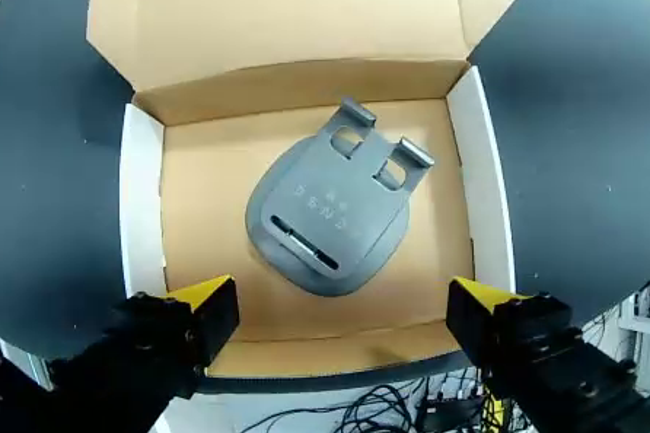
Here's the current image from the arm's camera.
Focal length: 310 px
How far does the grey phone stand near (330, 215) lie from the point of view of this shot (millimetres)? 149
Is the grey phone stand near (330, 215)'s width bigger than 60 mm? yep
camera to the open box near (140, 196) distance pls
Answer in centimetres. 14.7
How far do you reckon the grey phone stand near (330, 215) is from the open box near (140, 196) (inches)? 4.3
